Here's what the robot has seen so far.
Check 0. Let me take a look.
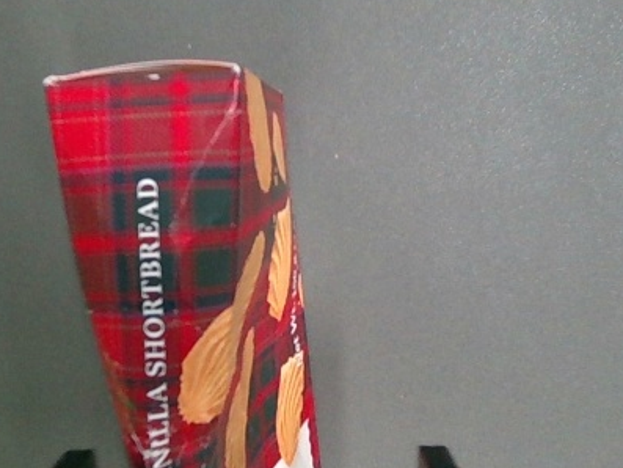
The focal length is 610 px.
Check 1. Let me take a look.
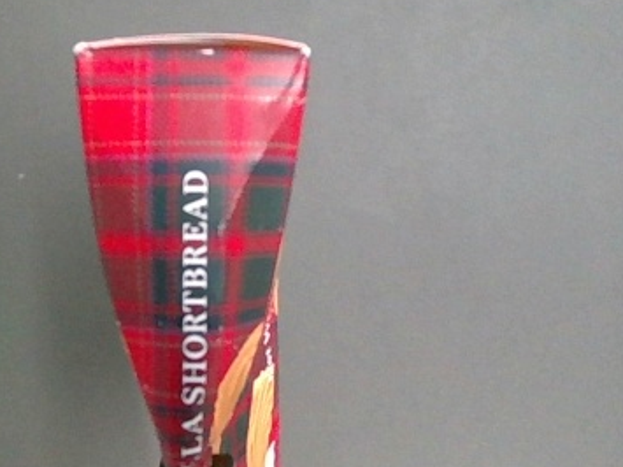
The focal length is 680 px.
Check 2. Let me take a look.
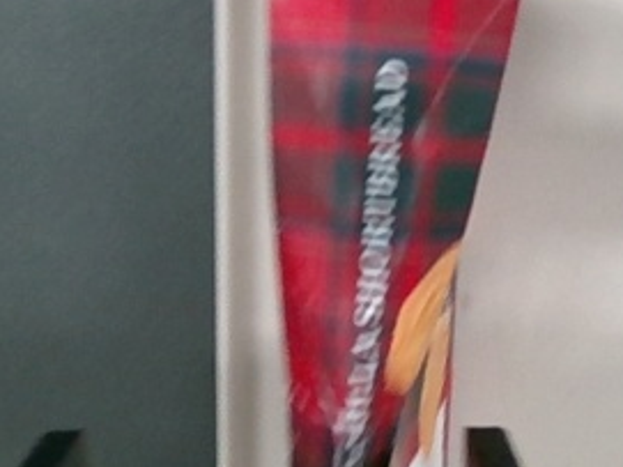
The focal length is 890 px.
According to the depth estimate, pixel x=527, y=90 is 23.7 cm from the camera.
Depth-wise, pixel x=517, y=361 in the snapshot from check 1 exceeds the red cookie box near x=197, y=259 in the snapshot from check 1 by 48.6 cm.
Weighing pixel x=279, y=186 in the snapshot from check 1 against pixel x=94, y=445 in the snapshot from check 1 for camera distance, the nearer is pixel x=279, y=186 in the snapshot from check 1.
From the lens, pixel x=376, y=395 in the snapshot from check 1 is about 60.0 cm away.
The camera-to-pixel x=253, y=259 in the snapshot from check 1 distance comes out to 12.0 cm.
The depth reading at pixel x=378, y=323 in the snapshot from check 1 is 59.0 cm.
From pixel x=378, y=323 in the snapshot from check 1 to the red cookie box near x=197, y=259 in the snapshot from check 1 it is 48.6 cm.
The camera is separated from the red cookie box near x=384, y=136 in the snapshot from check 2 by 13.6 cm.
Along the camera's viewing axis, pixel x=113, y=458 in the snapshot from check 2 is 27.3 cm out.
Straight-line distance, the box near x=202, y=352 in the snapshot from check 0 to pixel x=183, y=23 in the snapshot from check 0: 13.9 cm.
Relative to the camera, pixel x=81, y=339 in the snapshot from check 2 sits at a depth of 26.4 cm.
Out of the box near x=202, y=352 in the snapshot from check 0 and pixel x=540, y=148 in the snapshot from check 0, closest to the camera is the box near x=202, y=352 in the snapshot from check 0.
